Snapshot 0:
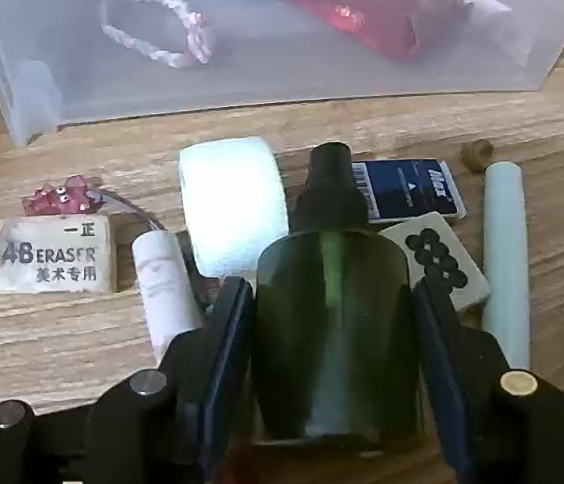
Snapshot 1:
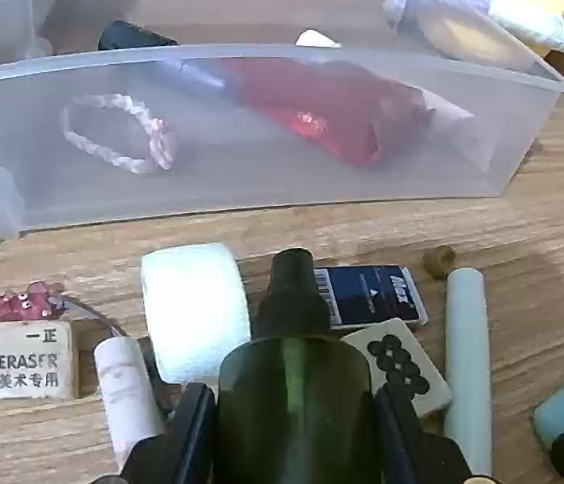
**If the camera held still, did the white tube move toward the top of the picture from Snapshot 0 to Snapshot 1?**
no

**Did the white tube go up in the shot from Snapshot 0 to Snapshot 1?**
no

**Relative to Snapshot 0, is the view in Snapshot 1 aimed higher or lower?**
higher

